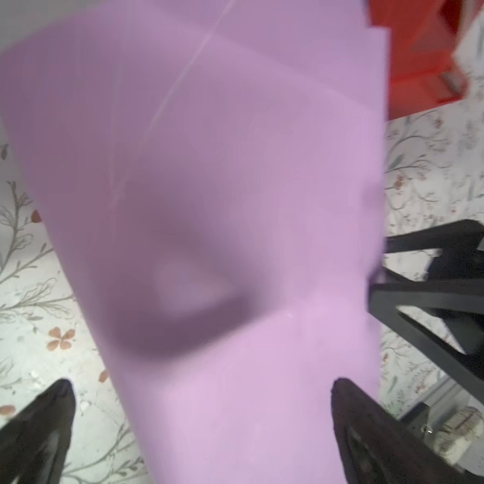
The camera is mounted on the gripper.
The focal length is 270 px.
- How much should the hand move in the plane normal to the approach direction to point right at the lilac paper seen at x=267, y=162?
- 25mm right; 65mm up
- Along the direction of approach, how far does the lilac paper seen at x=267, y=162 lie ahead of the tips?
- Approx. 45mm
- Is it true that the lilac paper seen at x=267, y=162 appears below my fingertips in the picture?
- No
